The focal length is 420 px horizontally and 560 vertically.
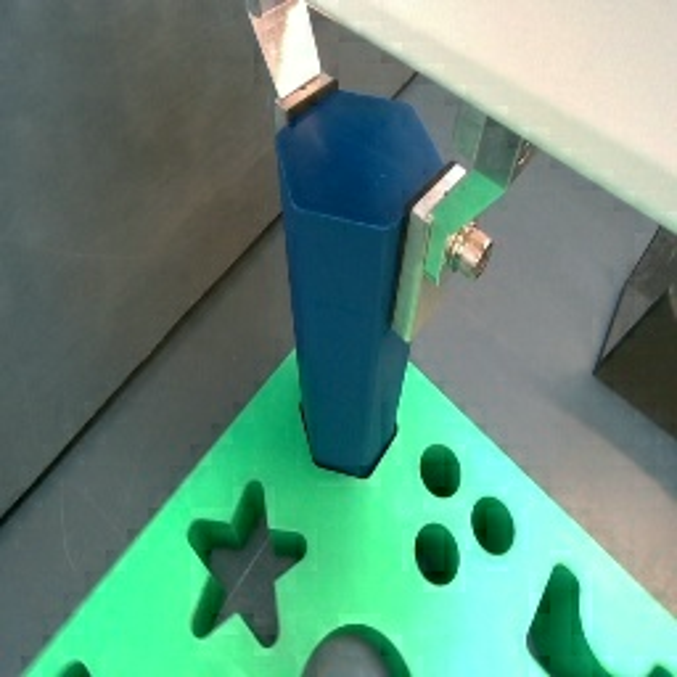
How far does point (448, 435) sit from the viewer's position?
0.217 metres

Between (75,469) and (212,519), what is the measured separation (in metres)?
0.115

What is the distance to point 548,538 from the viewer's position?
0.203 m

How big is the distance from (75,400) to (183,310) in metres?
0.078

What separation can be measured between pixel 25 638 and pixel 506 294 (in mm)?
347

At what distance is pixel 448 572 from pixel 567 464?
117 millimetres

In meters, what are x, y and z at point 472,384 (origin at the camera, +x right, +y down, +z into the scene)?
(0.099, 0.023, 0.289)

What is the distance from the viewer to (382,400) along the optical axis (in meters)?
0.166

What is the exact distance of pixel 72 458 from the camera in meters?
0.254

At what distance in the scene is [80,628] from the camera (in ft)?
0.559

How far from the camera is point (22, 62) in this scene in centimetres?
22.5

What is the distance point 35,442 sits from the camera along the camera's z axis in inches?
9.35

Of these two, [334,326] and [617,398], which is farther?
[617,398]

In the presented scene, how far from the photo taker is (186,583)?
0.179m

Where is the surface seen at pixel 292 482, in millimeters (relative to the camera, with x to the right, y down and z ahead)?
(-18, 51, 200)

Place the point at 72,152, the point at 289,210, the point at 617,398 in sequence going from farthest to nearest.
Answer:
the point at 617,398 > the point at 72,152 > the point at 289,210

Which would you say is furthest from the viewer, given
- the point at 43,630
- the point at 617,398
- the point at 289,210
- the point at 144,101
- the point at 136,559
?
the point at 617,398

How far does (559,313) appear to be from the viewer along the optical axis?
12.55 inches

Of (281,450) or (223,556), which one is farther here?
(223,556)

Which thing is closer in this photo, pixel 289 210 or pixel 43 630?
pixel 289 210

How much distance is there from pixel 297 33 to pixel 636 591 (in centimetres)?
23.3

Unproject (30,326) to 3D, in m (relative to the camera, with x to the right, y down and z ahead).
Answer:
(-0.171, -0.006, 0.233)

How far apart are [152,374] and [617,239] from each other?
386 millimetres
